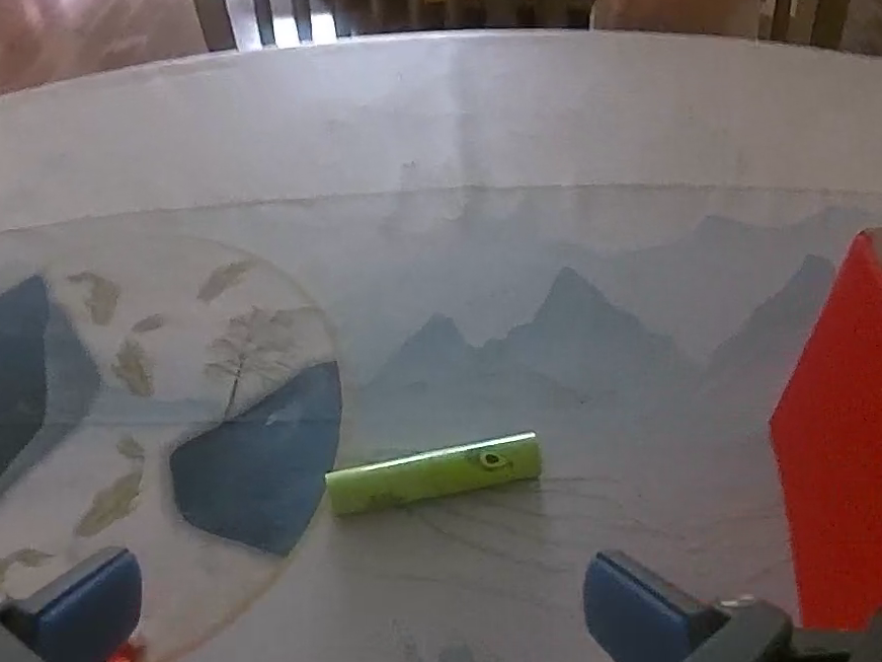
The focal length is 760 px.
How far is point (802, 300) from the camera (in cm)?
31.9
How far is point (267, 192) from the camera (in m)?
0.411
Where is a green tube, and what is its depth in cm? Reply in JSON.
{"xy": [433, 474], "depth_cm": 27.5}
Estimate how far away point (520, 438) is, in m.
0.278
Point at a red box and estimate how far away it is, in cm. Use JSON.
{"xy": [879, 472], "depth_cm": 18.4}
